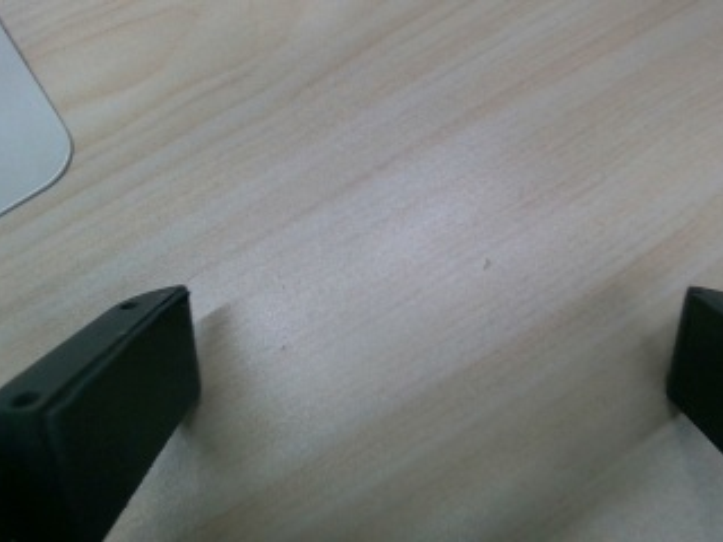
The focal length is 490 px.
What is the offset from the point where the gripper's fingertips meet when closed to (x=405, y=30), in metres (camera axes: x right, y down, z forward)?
(-0.004, -0.066, 0.006)

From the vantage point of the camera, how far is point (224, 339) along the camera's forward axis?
10.2 cm

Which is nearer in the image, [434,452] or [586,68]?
[434,452]

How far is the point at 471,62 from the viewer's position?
11.6 cm

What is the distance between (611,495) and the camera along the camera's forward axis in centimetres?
9.1

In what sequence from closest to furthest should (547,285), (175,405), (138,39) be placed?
(175,405) → (547,285) → (138,39)

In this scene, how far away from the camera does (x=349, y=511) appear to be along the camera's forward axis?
0.09 meters

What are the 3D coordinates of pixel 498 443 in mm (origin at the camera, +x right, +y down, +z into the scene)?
(27, 34, 94)

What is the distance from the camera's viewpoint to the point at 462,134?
0.366 ft

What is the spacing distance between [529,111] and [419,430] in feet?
0.25

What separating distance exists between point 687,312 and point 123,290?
108mm

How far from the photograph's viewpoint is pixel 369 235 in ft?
0.35

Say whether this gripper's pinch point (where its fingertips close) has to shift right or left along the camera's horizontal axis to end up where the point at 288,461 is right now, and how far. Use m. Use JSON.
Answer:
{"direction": "left", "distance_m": 0.029}

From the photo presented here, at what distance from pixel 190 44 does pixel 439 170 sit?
0.224ft

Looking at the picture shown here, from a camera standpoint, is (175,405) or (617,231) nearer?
(175,405)

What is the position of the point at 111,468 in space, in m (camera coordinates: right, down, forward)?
(-0.033, 0.026, 0.065)

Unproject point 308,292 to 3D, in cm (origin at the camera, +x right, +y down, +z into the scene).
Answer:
(-1.1, 0.5, 10.4)

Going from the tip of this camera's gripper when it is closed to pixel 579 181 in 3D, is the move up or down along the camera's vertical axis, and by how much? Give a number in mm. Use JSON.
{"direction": "up", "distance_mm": 27}

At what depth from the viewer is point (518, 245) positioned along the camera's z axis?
0.342 ft

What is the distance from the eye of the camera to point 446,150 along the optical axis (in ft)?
0.36

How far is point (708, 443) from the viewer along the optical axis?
92 millimetres

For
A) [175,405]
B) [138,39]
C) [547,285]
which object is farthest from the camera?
[138,39]

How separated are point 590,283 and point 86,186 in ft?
0.37

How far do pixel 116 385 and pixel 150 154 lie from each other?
0.213 feet

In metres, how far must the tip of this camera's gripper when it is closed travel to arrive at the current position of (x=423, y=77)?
0.05

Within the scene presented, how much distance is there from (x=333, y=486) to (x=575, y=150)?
0.09m
